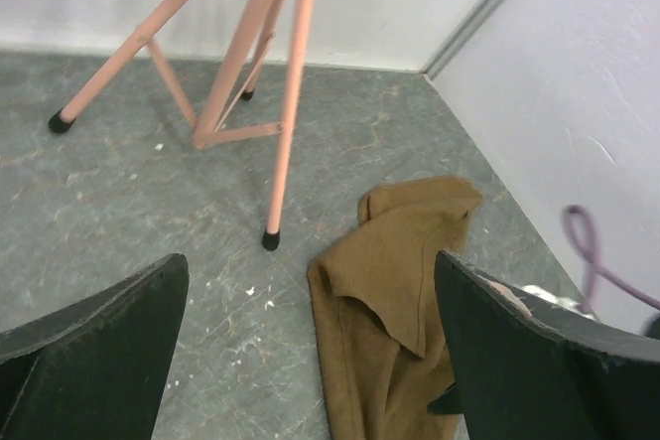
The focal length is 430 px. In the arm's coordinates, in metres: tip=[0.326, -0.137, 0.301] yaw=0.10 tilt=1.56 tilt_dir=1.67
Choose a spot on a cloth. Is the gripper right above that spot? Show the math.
Cloth: at (385, 361)
Spot straight below the gripper: (163, 431)
Error right in the image ~ 0.227 m
Error up in the image ~ 0.093 m
Image right, in the arm's axes = (cos(yaw), sin(yaw)) = (cos(0.10), sin(0.10)) = (0.995, 0.100)
Image up, in the arm's axes = (-sin(yaw), cos(yaw)) = (-0.100, 0.995)
Move = error right * image right + error up * image up = 0.227 * (0.995, 0.100) + 0.093 * (-0.100, 0.995) = (0.217, 0.115) m
Target = tip + move = (0.326, -0.137) + (0.217, 0.115) = (0.543, -0.022) m
Distance to move = sqrt(0.217**2 + 0.115**2) = 0.246 m
Lined up (within 0.02 m)? 0.246 >= 0.02, so no
